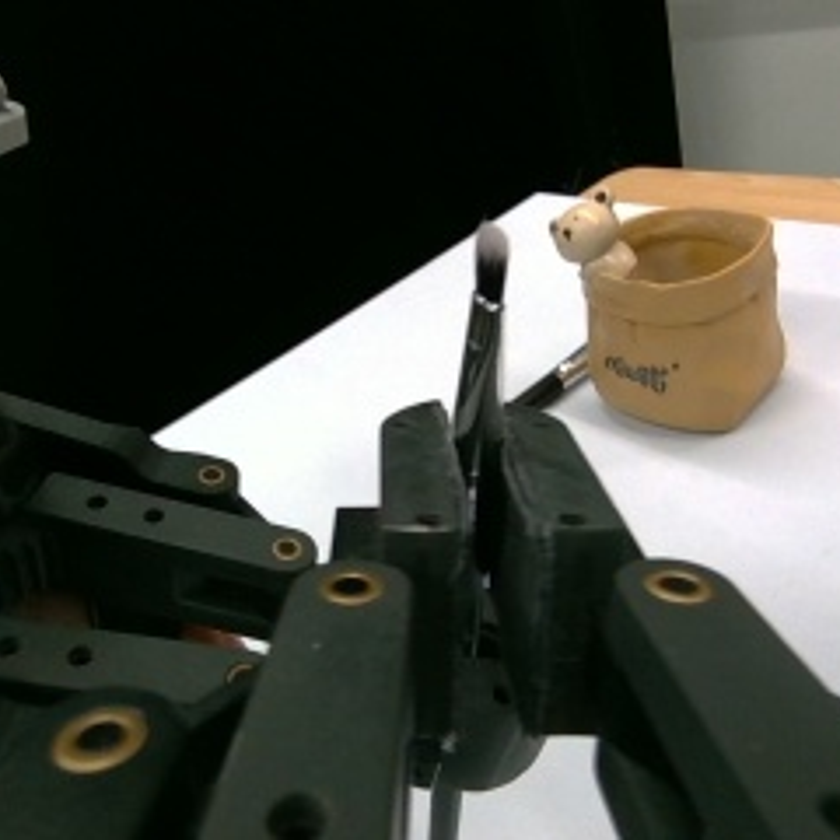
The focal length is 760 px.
Pick the nearer of the tan cup @ (684, 320) and the brush @ (477, 404).
A. the brush
B. the tan cup

A.

Determine the physical width of the tan cup @ (684, 320).
A. 3.9 cm
B. 7.4 cm

B.

